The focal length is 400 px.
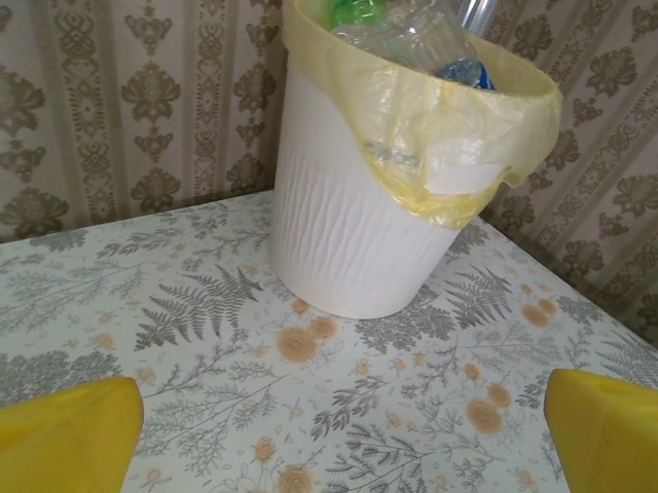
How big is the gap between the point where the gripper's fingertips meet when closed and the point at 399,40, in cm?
27.2

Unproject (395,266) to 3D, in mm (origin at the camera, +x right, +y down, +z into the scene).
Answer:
(67, 21, 431)

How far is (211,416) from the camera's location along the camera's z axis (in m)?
0.365

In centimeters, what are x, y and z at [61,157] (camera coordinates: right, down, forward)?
(-30.5, -10.1, 44.6)

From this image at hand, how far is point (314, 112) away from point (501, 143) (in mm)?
157

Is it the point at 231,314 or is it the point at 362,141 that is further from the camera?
the point at 231,314

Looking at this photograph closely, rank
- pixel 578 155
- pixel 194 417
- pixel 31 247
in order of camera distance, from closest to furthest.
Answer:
pixel 194 417 < pixel 31 247 < pixel 578 155

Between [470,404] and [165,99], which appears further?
[165,99]

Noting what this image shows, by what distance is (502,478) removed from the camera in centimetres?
39.0

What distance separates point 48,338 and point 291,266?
0.253m

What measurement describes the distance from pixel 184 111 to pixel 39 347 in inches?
12.26

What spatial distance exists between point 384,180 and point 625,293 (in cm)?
57.8

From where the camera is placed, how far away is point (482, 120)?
0.959 feet

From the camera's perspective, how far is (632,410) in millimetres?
70

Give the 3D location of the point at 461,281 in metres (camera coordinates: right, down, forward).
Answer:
(0.194, 0.052, 0.603)

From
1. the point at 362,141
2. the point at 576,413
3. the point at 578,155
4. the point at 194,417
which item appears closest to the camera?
the point at 576,413

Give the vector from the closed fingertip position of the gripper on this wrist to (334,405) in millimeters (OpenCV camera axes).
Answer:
(0, 125, 310)

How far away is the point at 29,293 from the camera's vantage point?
1.349 feet

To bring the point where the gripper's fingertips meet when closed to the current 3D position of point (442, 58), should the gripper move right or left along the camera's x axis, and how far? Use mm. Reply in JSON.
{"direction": "right", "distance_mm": 78}

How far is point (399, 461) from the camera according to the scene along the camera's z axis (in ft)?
1.236

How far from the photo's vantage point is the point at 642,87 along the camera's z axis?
1.920ft

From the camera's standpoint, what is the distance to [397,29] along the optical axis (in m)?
0.290

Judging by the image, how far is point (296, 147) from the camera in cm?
38.9

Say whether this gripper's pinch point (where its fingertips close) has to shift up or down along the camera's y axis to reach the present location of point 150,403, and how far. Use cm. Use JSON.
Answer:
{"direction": "down", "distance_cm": 10.7}

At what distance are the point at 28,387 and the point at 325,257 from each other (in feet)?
0.963

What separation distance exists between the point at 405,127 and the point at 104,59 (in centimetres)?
33.0

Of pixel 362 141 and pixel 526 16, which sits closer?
pixel 362 141
